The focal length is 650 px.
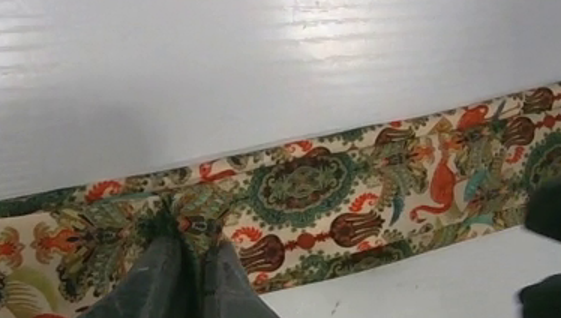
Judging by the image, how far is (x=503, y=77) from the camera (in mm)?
262

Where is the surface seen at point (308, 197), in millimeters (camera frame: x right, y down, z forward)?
(8, 13, 212)

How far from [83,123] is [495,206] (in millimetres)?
158

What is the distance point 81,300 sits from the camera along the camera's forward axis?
16.9 centimetres

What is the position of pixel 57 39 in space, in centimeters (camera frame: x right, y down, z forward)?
(-6.1, -3.2, 17.2)

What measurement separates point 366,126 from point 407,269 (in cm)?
5.8

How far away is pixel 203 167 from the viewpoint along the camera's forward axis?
19.3 cm

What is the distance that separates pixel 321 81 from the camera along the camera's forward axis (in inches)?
8.58

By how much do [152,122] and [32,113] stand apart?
0.03 metres

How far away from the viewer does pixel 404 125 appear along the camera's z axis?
0.748 feet

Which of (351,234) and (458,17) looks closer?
(351,234)

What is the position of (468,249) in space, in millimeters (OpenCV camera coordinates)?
(72, 36, 260)

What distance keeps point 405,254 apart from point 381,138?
44mm

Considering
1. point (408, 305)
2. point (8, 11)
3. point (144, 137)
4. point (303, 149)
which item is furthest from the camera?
point (408, 305)

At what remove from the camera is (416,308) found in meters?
0.25

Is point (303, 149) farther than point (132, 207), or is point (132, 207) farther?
point (303, 149)

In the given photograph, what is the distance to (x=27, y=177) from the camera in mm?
170

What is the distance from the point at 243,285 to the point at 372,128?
4.85 inches

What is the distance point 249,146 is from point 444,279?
0.10m

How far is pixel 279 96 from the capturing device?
21.0 cm

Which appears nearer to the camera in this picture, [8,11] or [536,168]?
[8,11]

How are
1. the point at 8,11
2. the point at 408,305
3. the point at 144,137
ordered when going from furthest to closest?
the point at 408,305
the point at 144,137
the point at 8,11

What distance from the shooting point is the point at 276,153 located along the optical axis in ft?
0.69
